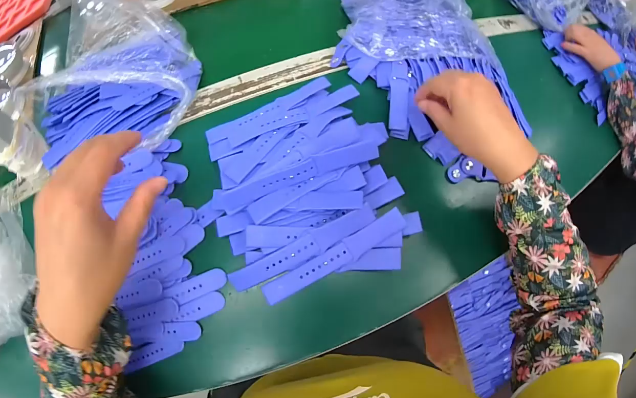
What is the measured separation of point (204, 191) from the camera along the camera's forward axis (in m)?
0.333

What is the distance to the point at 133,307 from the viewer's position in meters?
0.275

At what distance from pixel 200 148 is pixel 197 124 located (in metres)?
0.036

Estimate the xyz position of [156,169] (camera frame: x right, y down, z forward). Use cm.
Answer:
(-18.0, -3.0, 31.6)

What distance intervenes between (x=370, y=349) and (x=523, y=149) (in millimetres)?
331

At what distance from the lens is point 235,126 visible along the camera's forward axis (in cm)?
34.9

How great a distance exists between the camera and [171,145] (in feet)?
1.107

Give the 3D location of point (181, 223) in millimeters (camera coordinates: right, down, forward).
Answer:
(-145, 28, 314)

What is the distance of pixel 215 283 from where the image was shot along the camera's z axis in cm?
30.4

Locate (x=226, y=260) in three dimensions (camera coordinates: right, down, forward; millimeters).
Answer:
(-95, 65, 317)

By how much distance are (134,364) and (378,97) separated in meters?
0.436

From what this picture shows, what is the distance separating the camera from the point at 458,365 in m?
0.531

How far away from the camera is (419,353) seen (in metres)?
0.443

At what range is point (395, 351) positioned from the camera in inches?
16.66

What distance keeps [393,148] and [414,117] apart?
9.5cm

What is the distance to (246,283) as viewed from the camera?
0.303 meters
